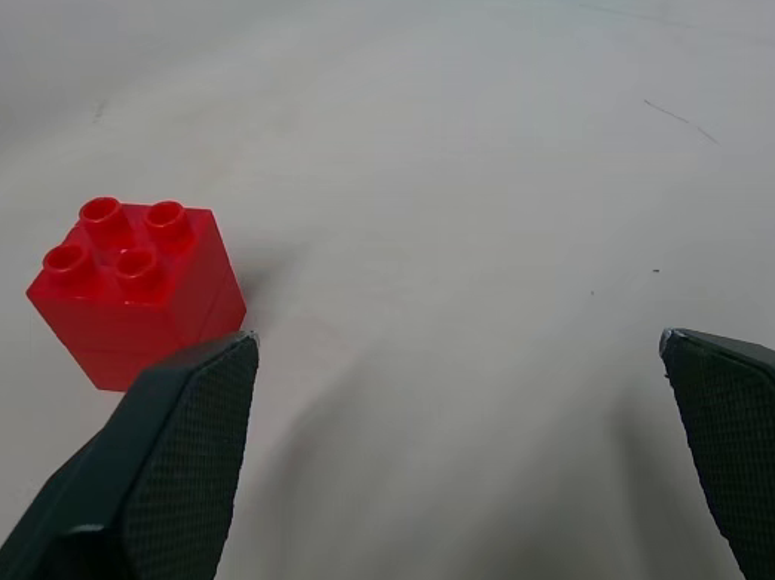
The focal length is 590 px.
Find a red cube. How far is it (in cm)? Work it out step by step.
Location: (135, 288)
Edge pixels: (50, 326), (220, 234)
Apparent span = √((220 - 50)² + (326 - 234)²) = 193 px
Actual span ≈ 4.0 cm
Depth = focal length · actual span / apparent span = 590 · 4.0 / 193 = 12.2 cm
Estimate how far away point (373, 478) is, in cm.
12.3
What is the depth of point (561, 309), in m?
0.152
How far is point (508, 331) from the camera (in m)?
0.148
